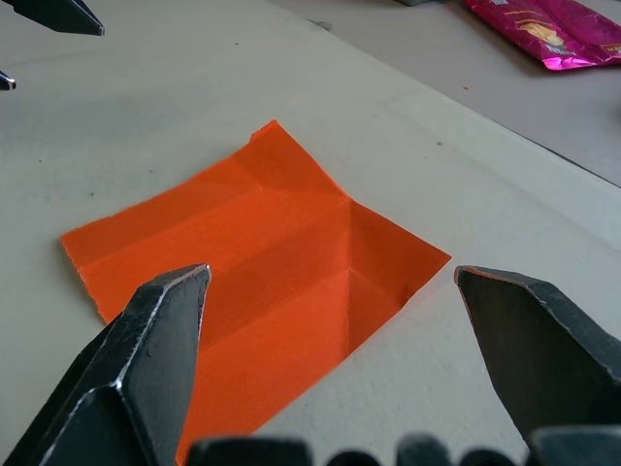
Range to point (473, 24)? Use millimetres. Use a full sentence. Point (473, 24) appears at a camera distance of 403 millimetres.
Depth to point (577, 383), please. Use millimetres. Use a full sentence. Measured from the camera, point (577, 383) is 61 millimetres away.
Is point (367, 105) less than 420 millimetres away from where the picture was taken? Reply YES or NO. YES.
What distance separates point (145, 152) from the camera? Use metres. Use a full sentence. The depth of point (145, 152) is 0.242 metres.
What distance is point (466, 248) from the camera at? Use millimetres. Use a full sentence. From where the picture was taken, point (466, 248) is about 201 millimetres away.
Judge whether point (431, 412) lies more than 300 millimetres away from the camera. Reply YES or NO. NO.
